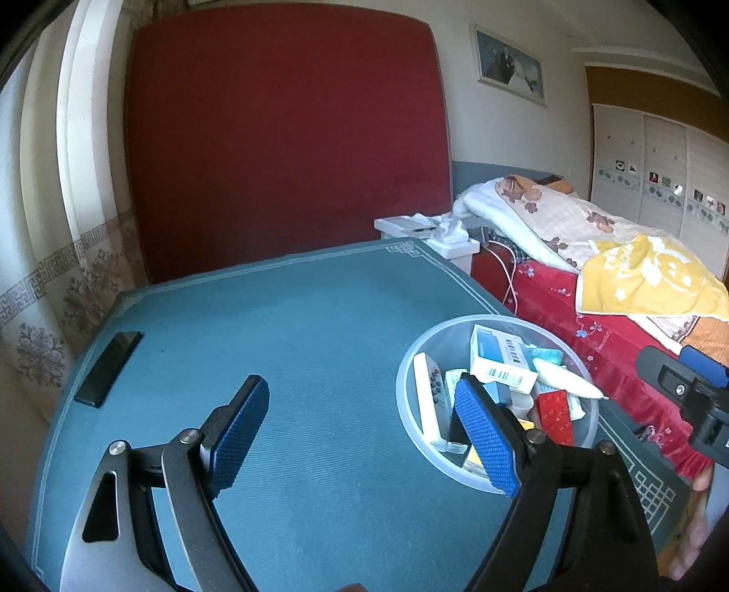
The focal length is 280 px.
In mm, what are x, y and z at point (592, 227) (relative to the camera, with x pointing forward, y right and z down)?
(1061, 1240, -415)

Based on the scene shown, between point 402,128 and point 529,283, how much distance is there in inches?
41.02

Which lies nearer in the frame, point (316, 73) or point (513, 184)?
point (316, 73)

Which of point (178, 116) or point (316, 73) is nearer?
point (178, 116)

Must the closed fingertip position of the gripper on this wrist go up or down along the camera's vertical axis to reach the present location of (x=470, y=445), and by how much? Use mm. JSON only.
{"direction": "down", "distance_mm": 71}

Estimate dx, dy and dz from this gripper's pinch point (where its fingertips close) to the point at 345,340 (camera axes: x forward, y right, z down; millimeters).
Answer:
(231, -17, 11)

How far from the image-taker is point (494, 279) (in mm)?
1145

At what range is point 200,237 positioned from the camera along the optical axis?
1.091 m

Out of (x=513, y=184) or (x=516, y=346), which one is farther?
(x=513, y=184)

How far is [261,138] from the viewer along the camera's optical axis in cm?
103.1

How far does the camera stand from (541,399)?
0.207 metres

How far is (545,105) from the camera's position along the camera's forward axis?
5.861ft

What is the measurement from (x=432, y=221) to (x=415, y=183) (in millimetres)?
331

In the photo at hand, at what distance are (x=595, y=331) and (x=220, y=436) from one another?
133.9 cm

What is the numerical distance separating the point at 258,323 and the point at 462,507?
1.162 feet

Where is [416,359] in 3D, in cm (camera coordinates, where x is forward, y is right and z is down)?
(27.2, 5.8, 5.3)

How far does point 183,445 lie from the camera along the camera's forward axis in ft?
0.201

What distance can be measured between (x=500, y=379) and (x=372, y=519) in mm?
156

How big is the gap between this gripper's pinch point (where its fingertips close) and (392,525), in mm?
140

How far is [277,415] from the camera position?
26.4 cm

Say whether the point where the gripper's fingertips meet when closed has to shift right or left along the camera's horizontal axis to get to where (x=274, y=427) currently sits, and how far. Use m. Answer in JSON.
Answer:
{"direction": "left", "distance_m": 0.083}

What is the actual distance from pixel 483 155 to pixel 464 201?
0.690 metres

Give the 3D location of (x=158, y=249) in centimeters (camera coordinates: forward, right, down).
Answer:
(102.2, -91.4, -25.4)

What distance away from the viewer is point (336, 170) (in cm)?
123.0

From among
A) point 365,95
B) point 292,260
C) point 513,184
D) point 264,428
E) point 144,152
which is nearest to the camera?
point 264,428

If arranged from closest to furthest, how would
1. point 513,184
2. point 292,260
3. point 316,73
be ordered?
point 292,260 → point 316,73 → point 513,184

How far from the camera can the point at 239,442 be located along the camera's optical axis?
77 mm
